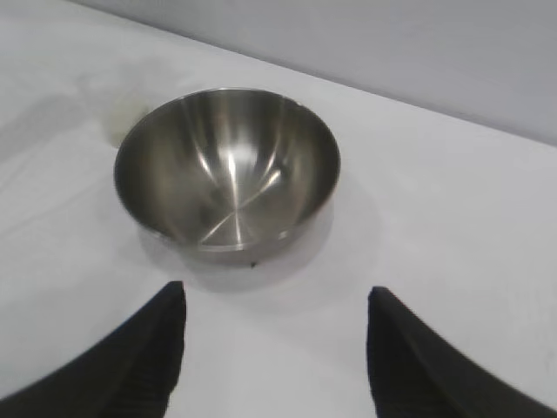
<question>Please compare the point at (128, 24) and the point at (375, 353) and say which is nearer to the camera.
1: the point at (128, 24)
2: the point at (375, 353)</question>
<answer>2</answer>
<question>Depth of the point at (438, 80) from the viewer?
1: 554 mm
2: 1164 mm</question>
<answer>1</answer>
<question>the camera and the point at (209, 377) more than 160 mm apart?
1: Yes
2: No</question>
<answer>1</answer>
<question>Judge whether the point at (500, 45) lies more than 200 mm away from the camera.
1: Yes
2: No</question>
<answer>1</answer>
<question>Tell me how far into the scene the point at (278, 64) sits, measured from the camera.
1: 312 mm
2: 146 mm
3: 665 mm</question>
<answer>3</answer>
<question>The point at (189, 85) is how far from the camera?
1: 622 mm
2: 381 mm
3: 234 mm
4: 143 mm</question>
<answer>1</answer>
